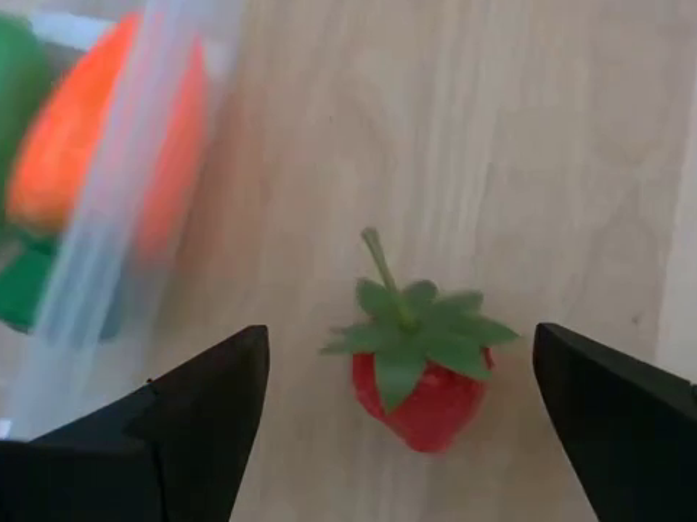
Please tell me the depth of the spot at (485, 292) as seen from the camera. About 126 millimeters.
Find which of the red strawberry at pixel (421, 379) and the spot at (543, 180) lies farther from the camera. The spot at (543, 180).
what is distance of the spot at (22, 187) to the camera About 112 millimeters.
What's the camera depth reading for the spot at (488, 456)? About 119 millimeters.
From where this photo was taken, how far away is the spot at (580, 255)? About 123 millimeters.
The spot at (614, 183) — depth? About 124 millimeters.
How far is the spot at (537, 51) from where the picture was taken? About 135 millimeters.
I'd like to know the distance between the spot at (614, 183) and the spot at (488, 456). About 79 millimeters.
